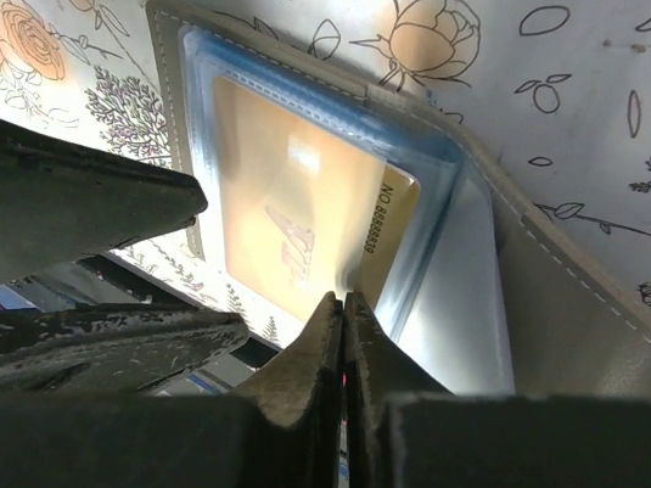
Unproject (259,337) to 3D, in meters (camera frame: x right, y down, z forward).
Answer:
(-0.030, 0.044, 0.247)

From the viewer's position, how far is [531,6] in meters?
0.084

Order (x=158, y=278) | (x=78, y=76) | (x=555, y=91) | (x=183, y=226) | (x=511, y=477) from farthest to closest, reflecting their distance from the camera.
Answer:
1. (x=158, y=278)
2. (x=78, y=76)
3. (x=183, y=226)
4. (x=555, y=91)
5. (x=511, y=477)

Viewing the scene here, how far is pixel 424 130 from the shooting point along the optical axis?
10.7 centimetres

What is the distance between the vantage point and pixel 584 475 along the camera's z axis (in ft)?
0.099

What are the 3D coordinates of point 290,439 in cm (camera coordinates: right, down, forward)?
(-0.3, 1.7, 4.5)

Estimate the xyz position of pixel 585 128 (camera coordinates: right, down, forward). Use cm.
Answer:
(4.7, -2.1, 9.2)

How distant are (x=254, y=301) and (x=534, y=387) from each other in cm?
12.1

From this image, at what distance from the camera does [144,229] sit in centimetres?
14.0

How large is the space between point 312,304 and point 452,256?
0.061 meters

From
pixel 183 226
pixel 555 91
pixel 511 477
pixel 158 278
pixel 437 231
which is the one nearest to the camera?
pixel 511 477

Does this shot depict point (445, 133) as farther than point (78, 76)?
No

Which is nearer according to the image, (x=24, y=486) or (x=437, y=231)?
(x=24, y=486)

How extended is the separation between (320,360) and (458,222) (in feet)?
0.136

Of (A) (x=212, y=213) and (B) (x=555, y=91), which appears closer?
(B) (x=555, y=91)

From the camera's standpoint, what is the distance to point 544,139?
0.098 meters

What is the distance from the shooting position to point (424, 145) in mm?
104

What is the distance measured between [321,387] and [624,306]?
6.1 cm

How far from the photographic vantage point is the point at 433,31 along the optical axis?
0.315ft

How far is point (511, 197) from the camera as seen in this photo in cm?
10.3

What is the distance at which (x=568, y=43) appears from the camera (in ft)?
0.276

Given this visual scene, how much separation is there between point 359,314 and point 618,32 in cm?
7.7
